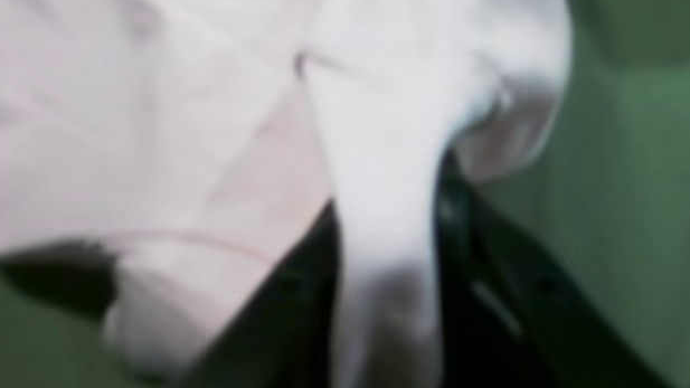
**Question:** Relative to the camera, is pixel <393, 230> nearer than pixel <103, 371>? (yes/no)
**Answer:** yes

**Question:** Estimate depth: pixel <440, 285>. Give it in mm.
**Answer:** As far as I can tell, pixel <440, 285> is 98 mm from the camera.

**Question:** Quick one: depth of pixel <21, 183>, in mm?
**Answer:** Pixel <21, 183> lies at roughly 240 mm from the camera.

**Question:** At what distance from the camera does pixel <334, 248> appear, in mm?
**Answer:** From where the picture was taken, pixel <334, 248> is about 96 mm away.

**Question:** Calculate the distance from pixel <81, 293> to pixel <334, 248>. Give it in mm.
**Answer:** A straight line from pixel <81, 293> to pixel <334, 248> would be 174 mm long.

